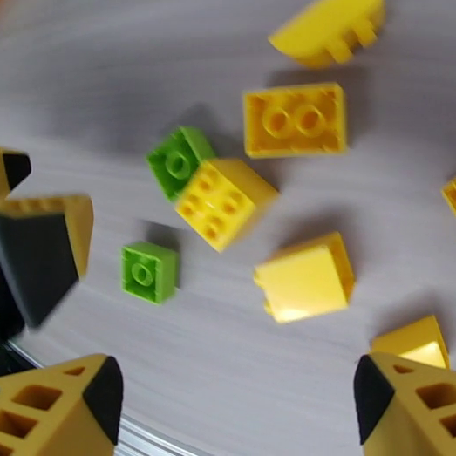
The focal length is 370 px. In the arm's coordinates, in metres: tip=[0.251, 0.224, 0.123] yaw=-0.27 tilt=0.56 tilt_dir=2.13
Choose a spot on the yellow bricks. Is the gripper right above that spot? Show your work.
Yellow bricks: at (294, 120)
Spot straight below the gripper: (326, 283)
Gap right in the picture ≈ -0.020 m
Gap up in the picture ≈ 0.075 m
Picture right, in the arm's axes = (cos(yaw), sin(yaw)) = (cos(-0.27), sin(-0.27)) = (0.964, -0.267)
Picture up, in the arm's axes = (-sin(yaw), cos(yaw)) = (0.267, 0.964)
Move = gap right × picture right + gap up × picture up = -0.020 × (0.964, -0.267) + 0.075 × (0.267, 0.964) = (0.001, 0.078) m
New position = tip + move = (0.251, 0.224) + (0.001, 0.078) = (0.252, 0.302) m
Distance to move = √(0.001² + 0.078²) = 0.078 m
Lined up (within 0.02 m)? 0.078 ≥ 0.02, so no
